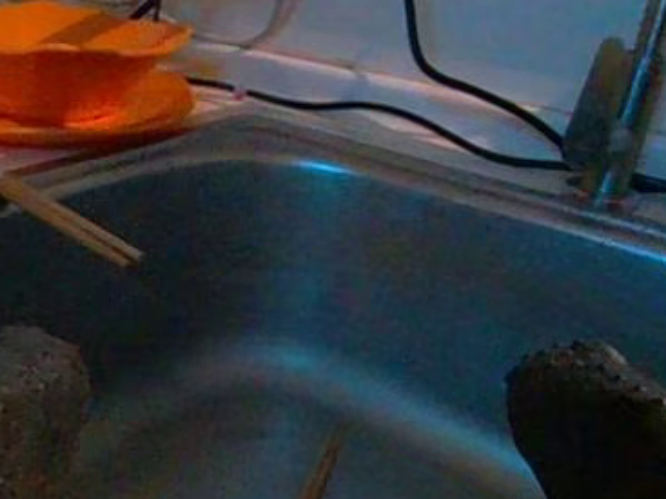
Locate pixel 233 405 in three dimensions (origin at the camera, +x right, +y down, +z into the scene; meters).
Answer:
(-0.070, 0.109, 0.501)

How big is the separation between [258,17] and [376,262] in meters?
0.24

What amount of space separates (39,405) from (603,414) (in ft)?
0.21

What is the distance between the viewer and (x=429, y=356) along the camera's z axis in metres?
0.49

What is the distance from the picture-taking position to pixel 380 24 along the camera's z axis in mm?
554

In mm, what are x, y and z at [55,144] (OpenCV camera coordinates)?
(-172, -66, 440)

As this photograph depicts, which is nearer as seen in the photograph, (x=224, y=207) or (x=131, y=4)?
(x=224, y=207)

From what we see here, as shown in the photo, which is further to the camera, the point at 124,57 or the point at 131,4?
the point at 131,4

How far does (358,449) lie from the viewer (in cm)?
48.0

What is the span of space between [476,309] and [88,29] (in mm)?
365

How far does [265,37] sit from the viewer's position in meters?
0.61

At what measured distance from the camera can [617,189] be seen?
1.481 feet

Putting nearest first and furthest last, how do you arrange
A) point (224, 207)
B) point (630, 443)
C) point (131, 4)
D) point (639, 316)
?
point (630, 443), point (639, 316), point (224, 207), point (131, 4)

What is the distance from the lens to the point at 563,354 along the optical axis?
9.5 cm

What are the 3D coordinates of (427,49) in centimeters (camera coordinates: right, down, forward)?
(6.5, -14.1, 53.5)

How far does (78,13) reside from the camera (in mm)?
575

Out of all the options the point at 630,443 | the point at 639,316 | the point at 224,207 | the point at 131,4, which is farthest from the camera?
the point at 131,4

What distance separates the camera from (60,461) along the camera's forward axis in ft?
0.28

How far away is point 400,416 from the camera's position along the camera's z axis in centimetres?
49.6

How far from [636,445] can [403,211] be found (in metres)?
0.40

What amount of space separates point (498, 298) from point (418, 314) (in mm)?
54

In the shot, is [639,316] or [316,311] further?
[316,311]

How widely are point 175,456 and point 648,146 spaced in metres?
0.36
